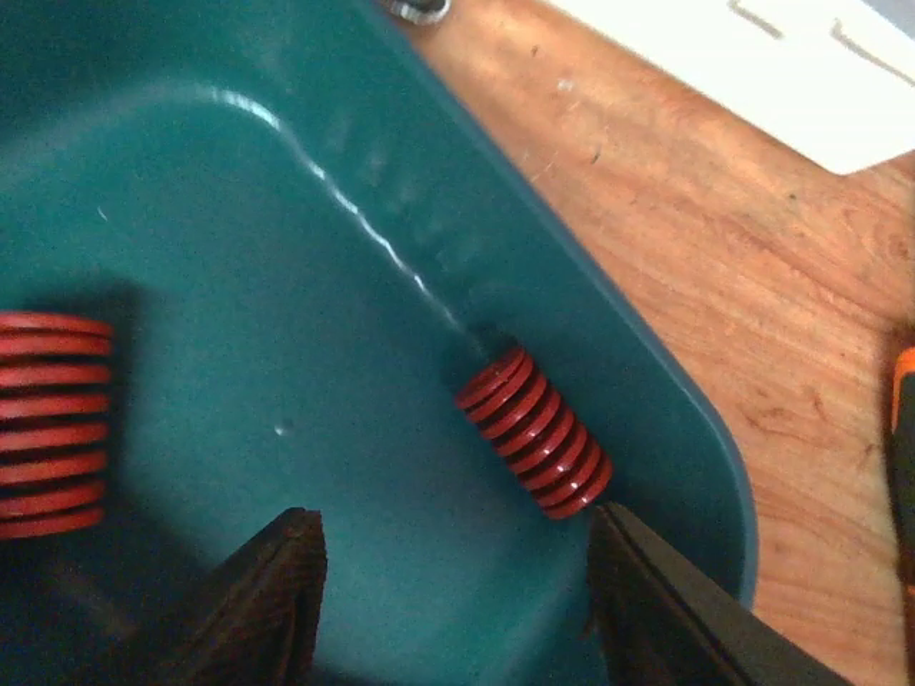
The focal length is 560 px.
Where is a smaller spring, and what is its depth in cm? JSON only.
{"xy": [536, 450], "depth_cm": 17.6}
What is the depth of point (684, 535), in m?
0.170
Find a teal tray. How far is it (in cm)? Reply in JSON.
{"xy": [186, 186], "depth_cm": 17.4}
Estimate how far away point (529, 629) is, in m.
0.187
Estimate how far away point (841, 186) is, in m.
0.304
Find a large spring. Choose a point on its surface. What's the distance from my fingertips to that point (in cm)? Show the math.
Where the fingertips would meet: pixel (458, 531), depth ~ 9.6 cm
Large spring: pixel (49, 422), depth ~ 13.1 cm
Ahead = object depth - fingertip depth = 13.1 - 9.6 = 3.5 cm
Right of the fingertips ~ -9.7 cm
Down from the fingertips ~ -1.3 cm
Distance = sqrt(ahead**2 + right**2 + down**2) = sqrt(3.5**2 + (-9.7)**2 + (-1.3)**2) = 10.4 cm
